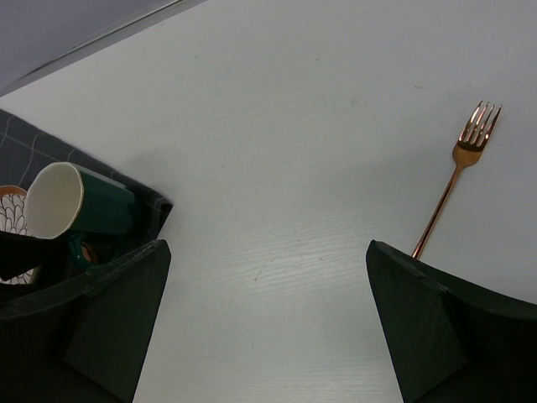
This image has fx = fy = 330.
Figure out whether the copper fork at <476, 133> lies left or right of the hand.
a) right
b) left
a)
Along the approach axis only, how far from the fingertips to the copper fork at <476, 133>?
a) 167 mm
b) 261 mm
a)
